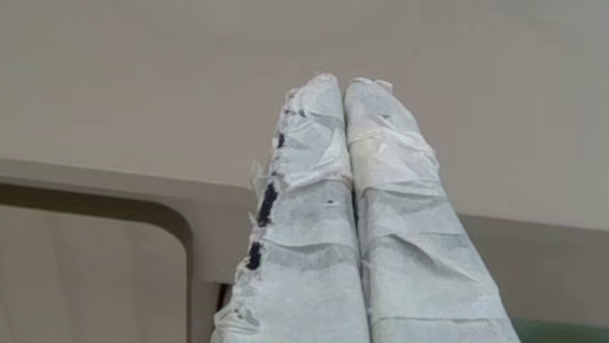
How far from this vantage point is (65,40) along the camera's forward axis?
38.7 cm

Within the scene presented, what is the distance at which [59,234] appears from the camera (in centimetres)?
35.0

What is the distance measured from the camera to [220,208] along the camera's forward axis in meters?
0.340

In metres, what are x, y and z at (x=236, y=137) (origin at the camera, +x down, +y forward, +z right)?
(-0.018, 0.348, -0.035)

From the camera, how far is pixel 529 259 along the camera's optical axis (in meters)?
0.349

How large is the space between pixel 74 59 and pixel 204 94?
0.250 ft

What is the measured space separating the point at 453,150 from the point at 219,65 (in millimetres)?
137

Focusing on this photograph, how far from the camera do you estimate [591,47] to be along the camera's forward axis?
0.444 m

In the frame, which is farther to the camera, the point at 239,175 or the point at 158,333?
the point at 158,333

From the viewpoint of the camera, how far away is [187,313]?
396 millimetres

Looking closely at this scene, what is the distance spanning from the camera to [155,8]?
0.419 meters

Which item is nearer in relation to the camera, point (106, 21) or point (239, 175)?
point (239, 175)

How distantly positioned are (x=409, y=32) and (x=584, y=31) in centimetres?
12.3

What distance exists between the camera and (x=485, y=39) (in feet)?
1.439

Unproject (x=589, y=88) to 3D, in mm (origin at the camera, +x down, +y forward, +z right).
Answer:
(-50, 414, 169)

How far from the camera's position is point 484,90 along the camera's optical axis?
0.400 meters

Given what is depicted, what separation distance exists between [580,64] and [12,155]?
0.334 m

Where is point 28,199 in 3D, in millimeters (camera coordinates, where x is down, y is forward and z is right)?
(13, 340, -138)

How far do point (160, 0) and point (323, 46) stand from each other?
107 mm

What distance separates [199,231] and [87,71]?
0.109 metres
